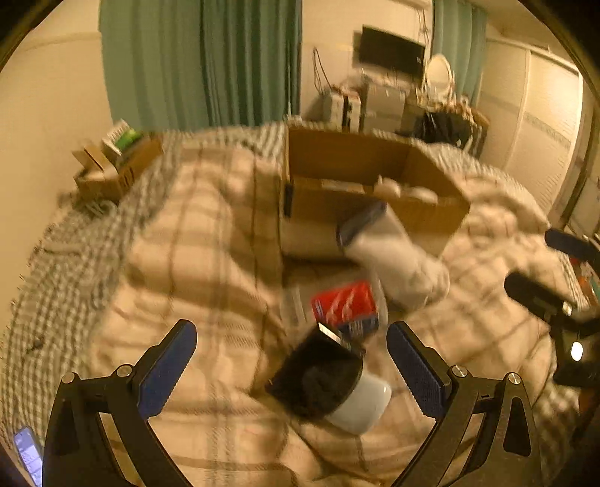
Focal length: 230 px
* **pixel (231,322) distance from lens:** 8.0 inches
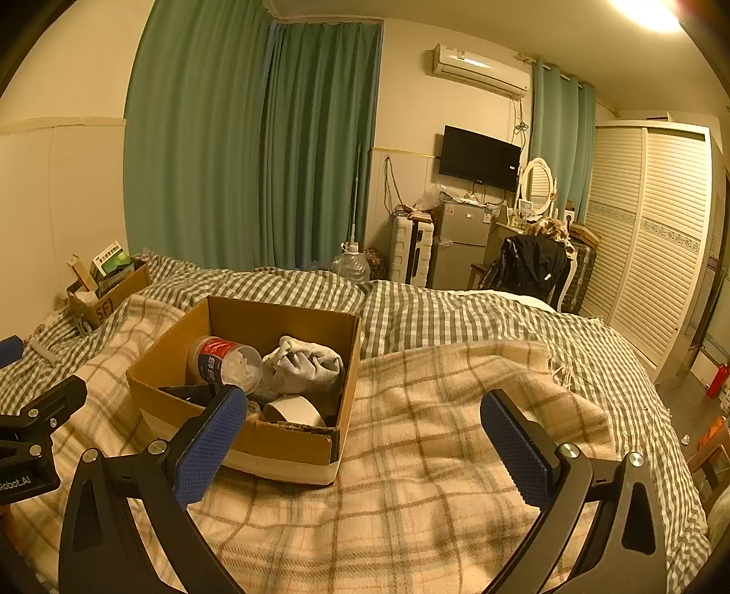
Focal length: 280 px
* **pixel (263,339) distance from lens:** 14.4 inches
